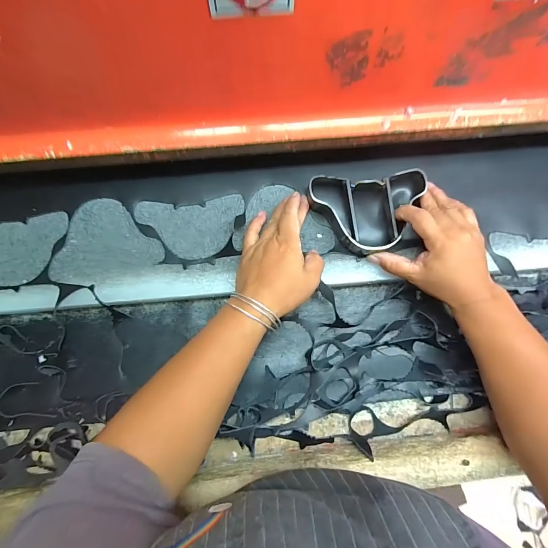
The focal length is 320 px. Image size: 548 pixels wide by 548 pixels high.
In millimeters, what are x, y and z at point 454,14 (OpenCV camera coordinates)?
(141, -203, 252)

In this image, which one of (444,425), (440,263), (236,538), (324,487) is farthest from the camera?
(444,425)

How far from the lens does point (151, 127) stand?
0.35 meters

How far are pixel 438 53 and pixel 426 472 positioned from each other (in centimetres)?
41.5

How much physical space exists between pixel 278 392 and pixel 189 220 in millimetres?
240

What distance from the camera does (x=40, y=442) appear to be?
37.4cm

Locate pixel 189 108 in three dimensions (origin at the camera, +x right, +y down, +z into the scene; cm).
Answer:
(-8.8, -17.2, 33.5)

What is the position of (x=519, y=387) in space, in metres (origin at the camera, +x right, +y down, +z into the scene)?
(0.248, 0.114, 0.327)

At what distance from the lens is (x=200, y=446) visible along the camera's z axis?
0.29m

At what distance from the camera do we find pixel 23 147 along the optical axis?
35.1 cm

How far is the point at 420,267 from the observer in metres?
0.37

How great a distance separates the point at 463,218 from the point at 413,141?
0.352ft

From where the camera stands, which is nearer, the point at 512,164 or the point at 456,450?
the point at 456,450

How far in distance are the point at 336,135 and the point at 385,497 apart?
13.37 inches

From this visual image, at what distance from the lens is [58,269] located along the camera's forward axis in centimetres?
39.5

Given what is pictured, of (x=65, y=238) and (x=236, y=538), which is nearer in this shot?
(x=236, y=538)

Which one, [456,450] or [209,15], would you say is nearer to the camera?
[209,15]

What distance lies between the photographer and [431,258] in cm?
36.0

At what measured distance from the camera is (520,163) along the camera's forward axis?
16.76 inches

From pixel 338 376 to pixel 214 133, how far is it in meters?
0.32

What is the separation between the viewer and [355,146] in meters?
0.38

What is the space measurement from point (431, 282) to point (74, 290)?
42.3 cm

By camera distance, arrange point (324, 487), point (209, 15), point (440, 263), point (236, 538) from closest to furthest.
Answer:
point (236, 538) → point (209, 15) → point (324, 487) → point (440, 263)
